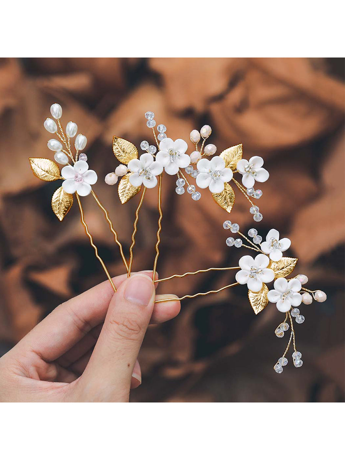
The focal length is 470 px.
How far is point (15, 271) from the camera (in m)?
0.29
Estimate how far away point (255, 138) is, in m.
0.29
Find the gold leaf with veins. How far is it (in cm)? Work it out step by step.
Position in the image: (61, 202)
Endpoints: (60, 220), (62, 188)
Apparent size = sqrt((62 - 60)^2 + (220 - 188)^2) = 32 px
Actual size ≈ 1.5 cm
Distance = focal length * actual size / apparent size = 470 * 1.5 / 32 = 22.0 cm
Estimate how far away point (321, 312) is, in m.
0.30
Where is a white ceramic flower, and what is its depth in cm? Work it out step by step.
Position in the image: (254, 271)
Endpoints: (240, 283), (269, 260)
Apparent size = sqrt((269 - 240)^2 + (283 - 260)^2) = 37 px
Actual size ≈ 1.8 cm
Distance = focal length * actual size / apparent size = 470 * 1.8 / 37 = 22.9 cm
